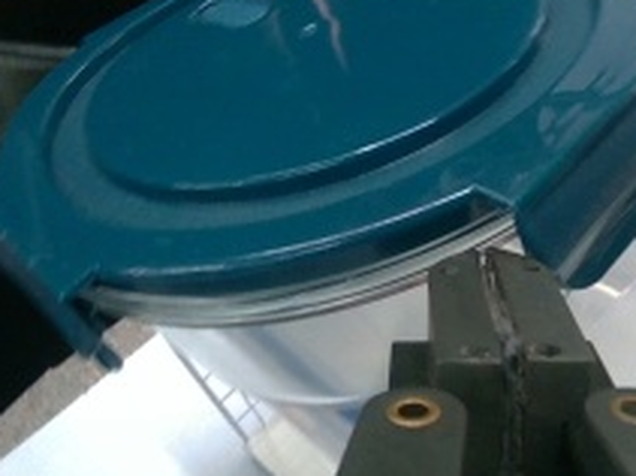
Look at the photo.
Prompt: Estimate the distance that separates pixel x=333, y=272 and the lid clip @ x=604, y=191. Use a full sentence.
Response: Pixel x=333, y=272 and the lid clip @ x=604, y=191 sit about 49 mm from each other.

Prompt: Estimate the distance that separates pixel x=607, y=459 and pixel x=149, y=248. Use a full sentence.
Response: Pixel x=607, y=459 and pixel x=149, y=248 sit about 85 mm from each other.

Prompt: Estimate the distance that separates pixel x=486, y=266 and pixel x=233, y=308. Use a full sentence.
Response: Pixel x=486, y=266 and pixel x=233, y=308 sit about 43 mm from each other.

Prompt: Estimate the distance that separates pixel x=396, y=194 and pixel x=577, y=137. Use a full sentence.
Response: Pixel x=396, y=194 and pixel x=577, y=137 sit about 30 mm from each other.

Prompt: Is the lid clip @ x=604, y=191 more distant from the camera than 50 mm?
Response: yes

